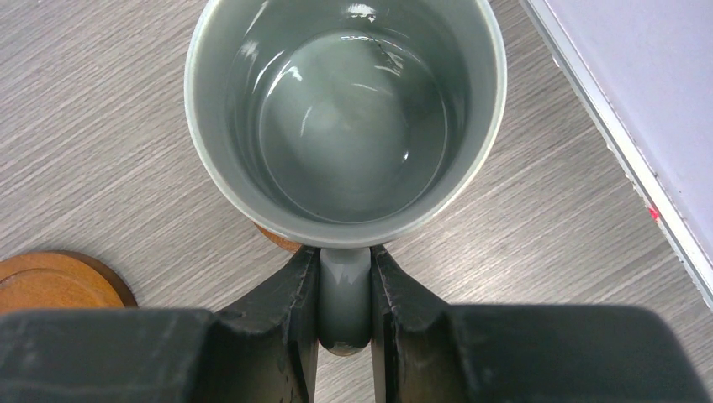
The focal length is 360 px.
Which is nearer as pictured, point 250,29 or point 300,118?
point 250,29

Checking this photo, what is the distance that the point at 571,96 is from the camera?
0.216 m

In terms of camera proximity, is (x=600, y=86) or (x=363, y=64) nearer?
(x=363, y=64)

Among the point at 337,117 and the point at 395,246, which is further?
the point at 395,246

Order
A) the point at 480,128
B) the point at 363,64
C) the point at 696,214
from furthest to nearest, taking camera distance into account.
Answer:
the point at 696,214
the point at 363,64
the point at 480,128

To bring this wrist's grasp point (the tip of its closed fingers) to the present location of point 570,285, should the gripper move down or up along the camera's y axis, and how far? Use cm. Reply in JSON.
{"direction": "down", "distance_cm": 2.9}

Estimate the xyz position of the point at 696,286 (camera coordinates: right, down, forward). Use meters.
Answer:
(0.205, 0.048, 0.214)

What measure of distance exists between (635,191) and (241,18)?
0.762ft

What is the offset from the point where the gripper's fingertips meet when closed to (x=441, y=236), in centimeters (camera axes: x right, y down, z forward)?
(5.7, 0.0, 6.8)

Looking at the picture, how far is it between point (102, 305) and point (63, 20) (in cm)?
17.7

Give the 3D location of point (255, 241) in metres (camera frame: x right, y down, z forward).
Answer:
(-0.059, 0.021, 0.220)

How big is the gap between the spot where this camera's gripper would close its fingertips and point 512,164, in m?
0.127

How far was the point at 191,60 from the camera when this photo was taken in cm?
10.2

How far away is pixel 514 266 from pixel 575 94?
0.359 feet

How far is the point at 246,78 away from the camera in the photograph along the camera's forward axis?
0.423 feet

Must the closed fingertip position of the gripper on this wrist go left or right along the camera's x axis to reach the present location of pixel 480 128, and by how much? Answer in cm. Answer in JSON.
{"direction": "right", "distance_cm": 4.2}

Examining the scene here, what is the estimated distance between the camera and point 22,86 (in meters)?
0.223

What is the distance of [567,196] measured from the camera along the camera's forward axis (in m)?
0.216

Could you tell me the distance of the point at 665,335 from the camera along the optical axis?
0.032 metres

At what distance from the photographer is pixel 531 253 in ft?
0.708

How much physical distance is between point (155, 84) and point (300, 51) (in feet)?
0.421

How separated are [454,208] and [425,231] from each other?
22mm

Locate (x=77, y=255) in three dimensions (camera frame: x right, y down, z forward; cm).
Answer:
(-16.5, 3.0, 21.7)

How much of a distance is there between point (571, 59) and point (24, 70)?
340 millimetres

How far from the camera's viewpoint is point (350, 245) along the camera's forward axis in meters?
0.104

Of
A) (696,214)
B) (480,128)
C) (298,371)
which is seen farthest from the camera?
(696,214)

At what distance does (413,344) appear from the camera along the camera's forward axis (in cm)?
5.1
